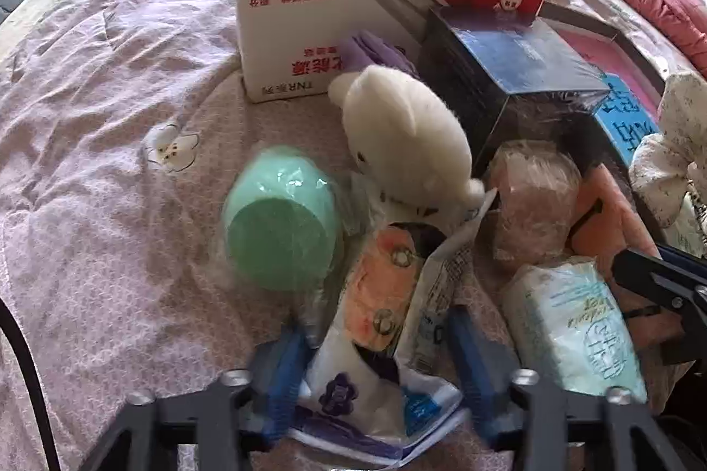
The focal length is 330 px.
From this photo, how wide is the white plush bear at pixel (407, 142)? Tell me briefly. Roughly 3.7cm.
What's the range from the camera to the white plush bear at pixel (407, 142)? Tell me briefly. It's 9.7cm away.
